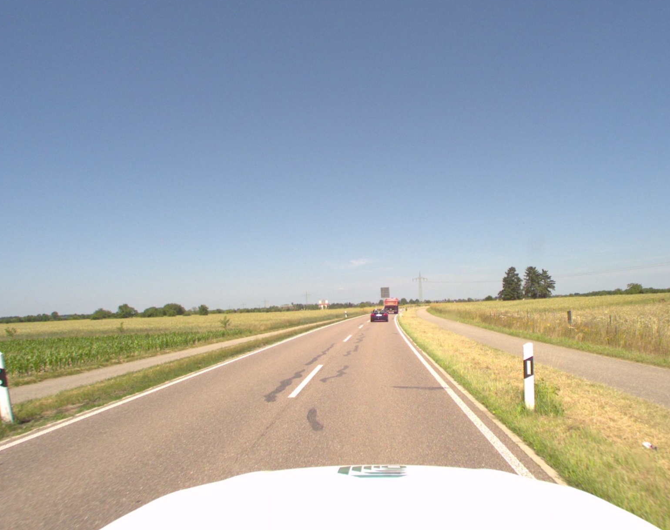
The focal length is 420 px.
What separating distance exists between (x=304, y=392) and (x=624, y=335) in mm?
13238

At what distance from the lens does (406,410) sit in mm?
5982

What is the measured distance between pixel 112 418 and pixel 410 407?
4.31 metres

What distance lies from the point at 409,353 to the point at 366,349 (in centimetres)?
195

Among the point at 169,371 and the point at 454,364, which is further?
the point at 169,371

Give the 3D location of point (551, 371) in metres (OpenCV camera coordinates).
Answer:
(5.37, 2.59, 9.83)

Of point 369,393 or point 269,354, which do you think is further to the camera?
point 269,354

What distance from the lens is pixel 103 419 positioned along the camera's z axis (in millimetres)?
6102

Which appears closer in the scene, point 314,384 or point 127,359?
point 314,384

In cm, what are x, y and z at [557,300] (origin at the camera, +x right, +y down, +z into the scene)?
(3144, 494, 5687)

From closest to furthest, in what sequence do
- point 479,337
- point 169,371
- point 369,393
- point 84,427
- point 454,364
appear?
point 84,427
point 369,393
point 454,364
point 169,371
point 479,337

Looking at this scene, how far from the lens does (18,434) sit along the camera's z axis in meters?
5.61

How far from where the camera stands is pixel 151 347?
76.9 ft

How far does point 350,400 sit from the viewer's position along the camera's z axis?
677 cm

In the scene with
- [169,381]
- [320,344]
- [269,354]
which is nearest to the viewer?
[169,381]

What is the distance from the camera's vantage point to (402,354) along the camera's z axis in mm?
13400

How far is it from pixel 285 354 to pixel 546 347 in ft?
34.1

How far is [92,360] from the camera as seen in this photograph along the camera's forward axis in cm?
1760

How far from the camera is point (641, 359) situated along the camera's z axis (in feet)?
37.6

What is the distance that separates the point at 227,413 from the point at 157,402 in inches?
62.4

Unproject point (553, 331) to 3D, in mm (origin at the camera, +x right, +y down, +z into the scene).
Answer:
(11191, 3356, 20587)

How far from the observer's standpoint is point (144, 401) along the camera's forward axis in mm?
7284

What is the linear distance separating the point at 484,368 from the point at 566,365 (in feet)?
12.3
